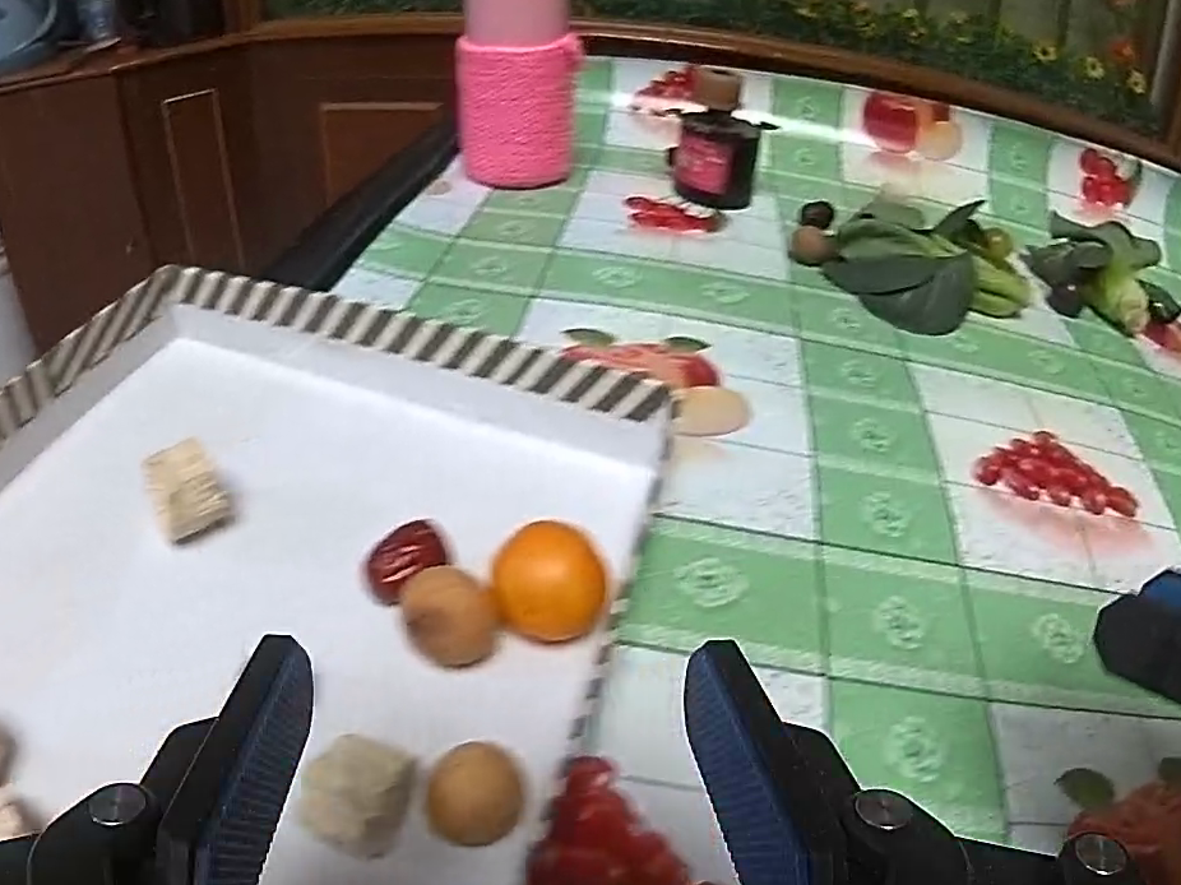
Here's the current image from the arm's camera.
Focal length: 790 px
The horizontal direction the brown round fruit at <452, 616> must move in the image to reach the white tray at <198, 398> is left.
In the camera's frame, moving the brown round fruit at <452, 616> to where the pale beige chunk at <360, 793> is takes 1.9cm left, 3.5cm down and 4.0cm back.
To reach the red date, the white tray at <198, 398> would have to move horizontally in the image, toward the right.
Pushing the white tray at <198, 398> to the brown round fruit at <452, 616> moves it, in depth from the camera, closer
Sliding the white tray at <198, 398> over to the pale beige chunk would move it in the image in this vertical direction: down.
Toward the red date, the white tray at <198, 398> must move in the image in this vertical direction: down.
